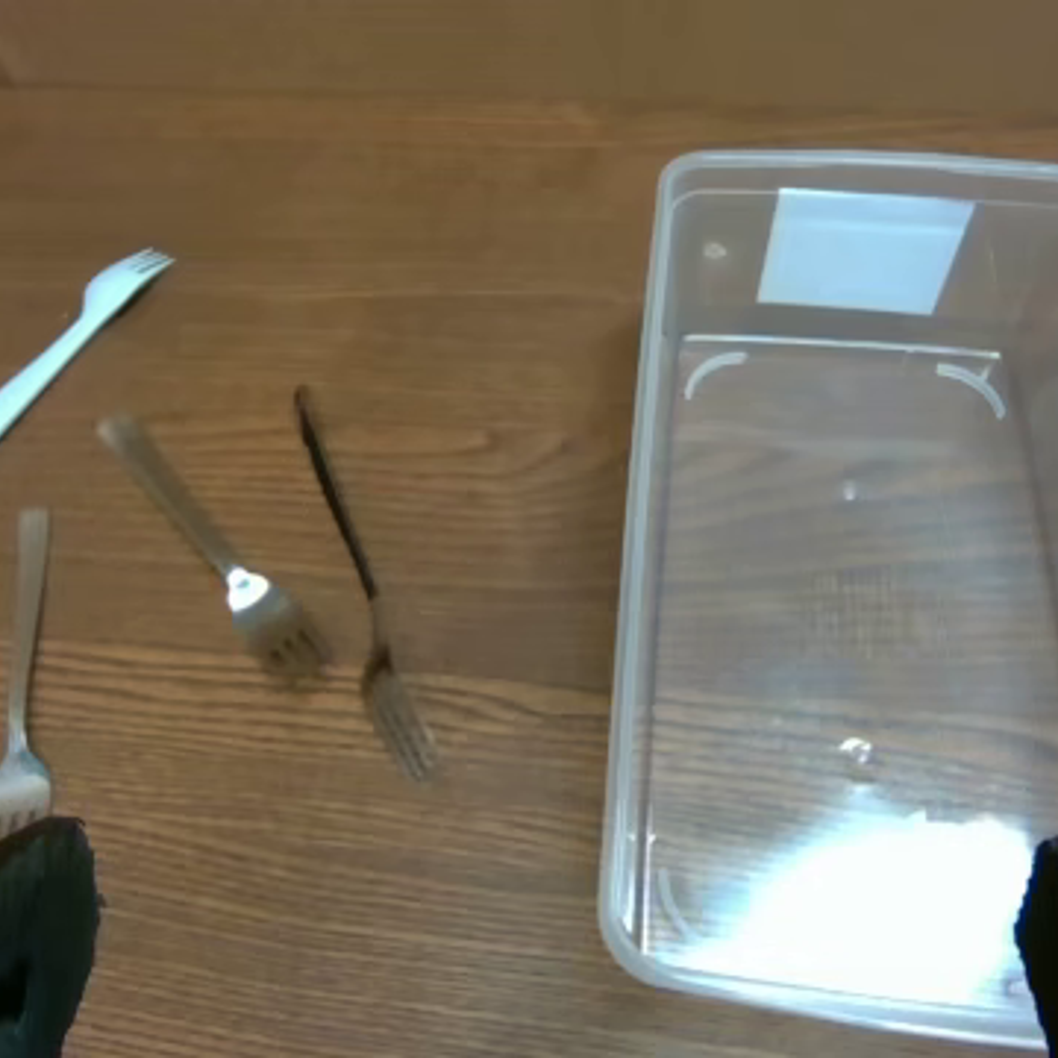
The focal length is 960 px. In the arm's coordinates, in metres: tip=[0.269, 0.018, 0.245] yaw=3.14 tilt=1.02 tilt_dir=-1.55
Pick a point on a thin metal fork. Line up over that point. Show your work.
Thin metal fork: pixel (22, 780)
Spot straight below the gripper: (579, 1049)
Error right in the picture ≈ -0.213 m
Error up in the picture ≈ 0.089 m
Picture right, in the arm's axes = (cos(yaw), sin(yaw)) = (cos(3.14), sin(3.14)) = (-1.000, 0.002)
Picture up, in the arm's axes = (-sin(yaw), cos(yaw)) = (-0.002, -1.000)
Move = error right · picture right + error up · picture up = -0.213 · (-1.000, 0.002) + 0.089 · (-0.002, -1.000) = (0.213, -0.089) m
New position = tip + move = (0.269, 0.018) + (0.213, -0.089) = (0.482, -0.071) m
Distance to move = √(0.213² + (-0.089)²) = 0.231 m
Lined up already (within 0.02 m)? 0.231 ≥ 0.02, so no
